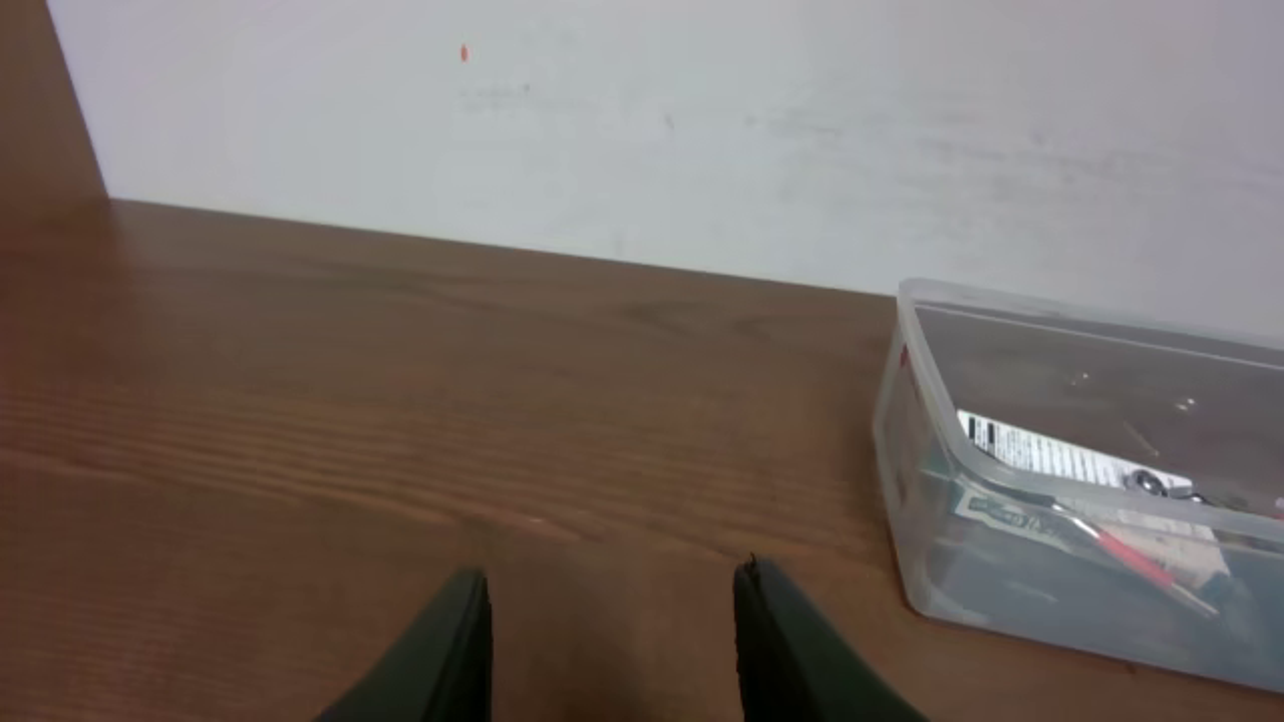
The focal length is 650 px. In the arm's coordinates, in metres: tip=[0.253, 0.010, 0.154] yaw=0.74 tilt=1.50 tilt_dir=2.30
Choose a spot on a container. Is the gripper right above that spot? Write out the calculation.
Container: pixel (1080, 424)
Where the gripper would land: below the picture
Error right in the picture ≈ 0.300 m
Error up in the picture ≈ 0.277 m
Picture right, in the arm's axes = (cos(yaw), sin(yaw)) = (cos(0.74), sin(0.74)) = (0.738, 0.674)
Picture up, in the arm's axes = (-sin(yaw), cos(yaw)) = (-0.674, 0.738)
Move = error right × picture right + error up × picture up = 0.300 × (0.738, 0.674) + 0.277 × (-0.674, 0.738) = (0.035, 0.407) m
Target = tip + move = (0.253, 0.010) + (0.035, 0.407) = (0.288, 0.417) m
Length of the move = √(0.035² + 0.407²) = 0.409 m
Lined up (within 0.02 m)? 0.409 ≥ 0.02, so no
